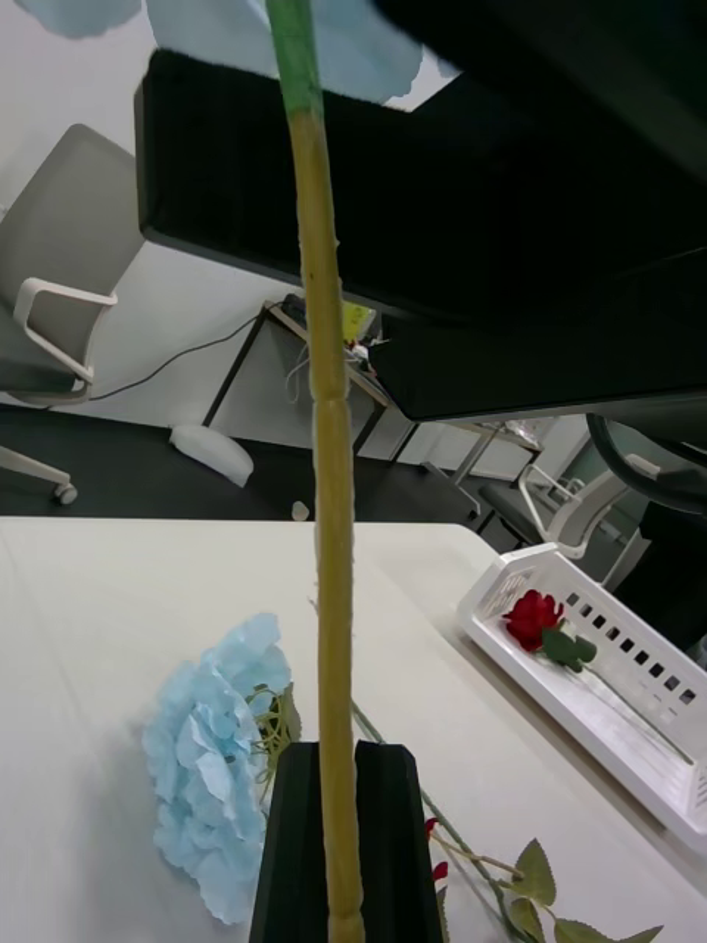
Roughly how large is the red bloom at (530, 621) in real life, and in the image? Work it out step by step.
Real span ≈ 8.1 cm
Opposite edges: (515, 639), (553, 597)
Span in pixels = √((553 - 515)² + (639 - 597)²) = 57 px
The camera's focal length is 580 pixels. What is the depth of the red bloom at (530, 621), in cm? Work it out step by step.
Depth = focal length · real span / span in pixels = 580 · 8.1 / 57 = 82.4 cm
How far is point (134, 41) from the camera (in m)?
1.582
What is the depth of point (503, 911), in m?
0.427
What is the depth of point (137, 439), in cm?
231.4
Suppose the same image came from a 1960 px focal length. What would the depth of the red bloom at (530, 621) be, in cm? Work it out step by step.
Depth = focal length · real span / span in pixels = 1960 · 8.1 / 57 = 278.5 cm
